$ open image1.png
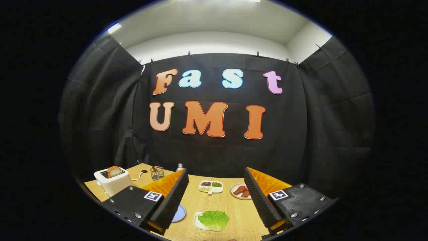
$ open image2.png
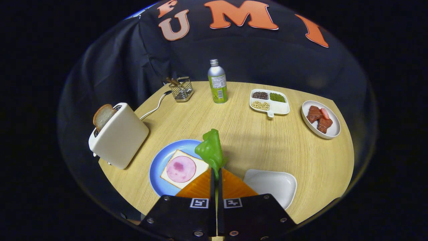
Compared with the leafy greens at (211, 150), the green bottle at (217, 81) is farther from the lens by 0.21 metres.
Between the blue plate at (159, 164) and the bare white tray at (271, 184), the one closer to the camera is the bare white tray.
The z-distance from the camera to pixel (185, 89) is 0.47 metres.
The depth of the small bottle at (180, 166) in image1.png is 0.61 metres.
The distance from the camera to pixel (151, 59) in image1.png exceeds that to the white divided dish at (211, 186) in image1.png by 0.55 metres.
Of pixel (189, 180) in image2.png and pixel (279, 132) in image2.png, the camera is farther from pixel (279, 132) in image2.png.
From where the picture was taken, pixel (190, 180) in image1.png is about 0.71 metres away.
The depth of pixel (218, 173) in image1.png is 0.86 metres.
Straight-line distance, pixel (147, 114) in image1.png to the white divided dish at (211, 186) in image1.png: 1.05 metres.
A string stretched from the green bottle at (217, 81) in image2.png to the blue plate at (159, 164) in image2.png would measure 0.36 metres.
